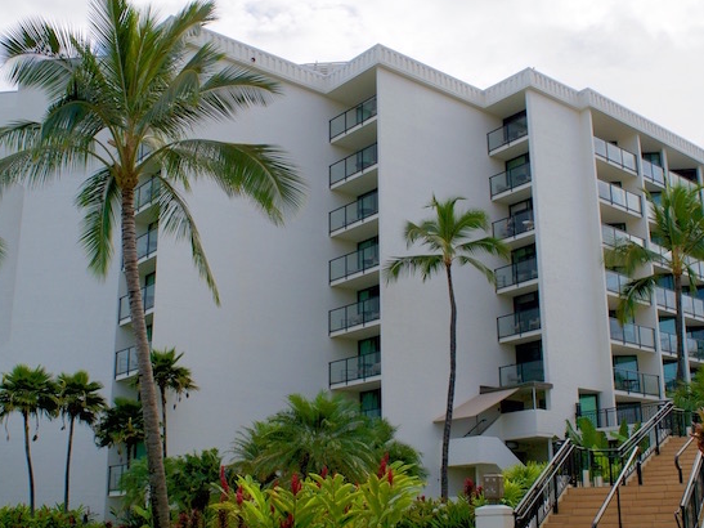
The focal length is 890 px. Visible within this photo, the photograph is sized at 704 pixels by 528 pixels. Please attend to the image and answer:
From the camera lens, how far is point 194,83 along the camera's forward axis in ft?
51.4

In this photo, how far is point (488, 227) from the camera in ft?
113

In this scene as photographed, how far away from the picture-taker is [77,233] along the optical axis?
117ft

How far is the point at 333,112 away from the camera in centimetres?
3786

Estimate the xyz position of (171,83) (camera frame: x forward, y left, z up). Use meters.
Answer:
(16.25, 3.25, 3.26)

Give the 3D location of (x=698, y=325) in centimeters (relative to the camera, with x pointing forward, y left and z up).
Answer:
(4277, -1666, -294)

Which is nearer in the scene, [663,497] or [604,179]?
[663,497]

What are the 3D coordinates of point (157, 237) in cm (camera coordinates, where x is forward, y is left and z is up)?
(3188, 690, 94)

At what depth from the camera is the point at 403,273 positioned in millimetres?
33292

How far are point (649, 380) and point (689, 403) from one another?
7.81 metres

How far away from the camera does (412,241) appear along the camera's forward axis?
31.9 m

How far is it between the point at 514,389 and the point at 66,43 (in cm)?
2137

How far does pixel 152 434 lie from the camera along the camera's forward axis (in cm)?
1470

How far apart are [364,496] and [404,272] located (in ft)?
69.9

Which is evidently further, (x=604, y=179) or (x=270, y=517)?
(x=604, y=179)

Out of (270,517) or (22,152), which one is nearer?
(270,517)

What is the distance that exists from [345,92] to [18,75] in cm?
2168

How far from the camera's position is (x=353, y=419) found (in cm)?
2575

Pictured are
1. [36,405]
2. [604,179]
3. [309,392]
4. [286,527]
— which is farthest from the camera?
[604,179]

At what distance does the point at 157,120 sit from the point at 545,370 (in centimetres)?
2116

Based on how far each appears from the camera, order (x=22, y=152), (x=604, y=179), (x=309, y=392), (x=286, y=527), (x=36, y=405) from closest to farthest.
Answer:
(x=286, y=527) < (x=22, y=152) < (x=36, y=405) < (x=309, y=392) < (x=604, y=179)

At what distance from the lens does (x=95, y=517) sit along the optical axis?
3164 centimetres

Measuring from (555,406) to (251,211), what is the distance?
13478mm
